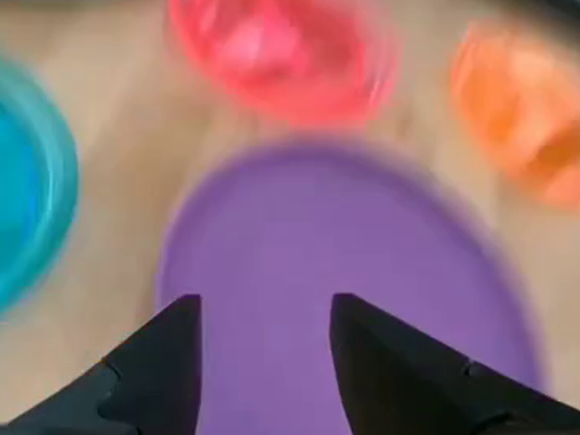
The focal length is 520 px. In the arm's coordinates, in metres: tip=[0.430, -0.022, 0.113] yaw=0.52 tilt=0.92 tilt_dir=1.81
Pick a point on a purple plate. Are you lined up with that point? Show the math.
Purple plate: pixel (286, 319)
Spot straight below the gripper: (144, 421)
Offset right in the picture ≈ 0.065 m
Offset up in the picture ≈ 0.051 m
Picture right, in the arm's axes = (cos(yaw), sin(yaw)) = (cos(0.52), sin(0.52)) = (0.868, 0.497)
Picture up, in the arm's axes = (-sin(yaw), cos(yaw)) = (-0.497, 0.868)
Move = offset right × picture right + offset up × picture up = 0.065 × (0.868, 0.497) + 0.051 × (-0.497, 0.868) = (0.031, 0.077) m
Target = tip + move = (0.430, -0.022) + (0.031, 0.077) = (0.461, 0.055) m
Distance to move = √(0.031² + 0.077²) = 0.083 m
Lined up (within 0.02 m)? 0.083 ≥ 0.02, so no
